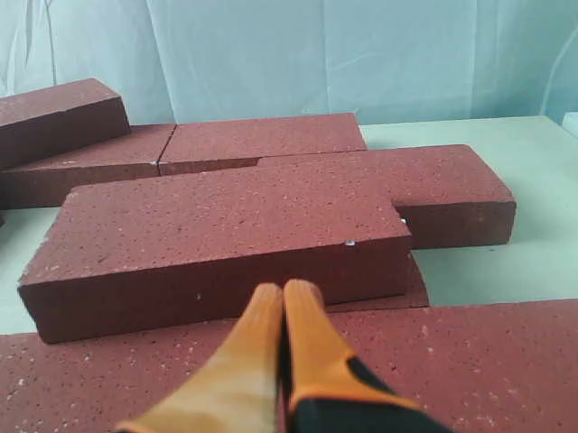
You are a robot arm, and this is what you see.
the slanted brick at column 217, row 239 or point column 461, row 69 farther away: point column 461, row 69
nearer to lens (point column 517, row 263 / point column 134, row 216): point column 134, row 216
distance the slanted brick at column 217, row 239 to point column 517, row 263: 27cm
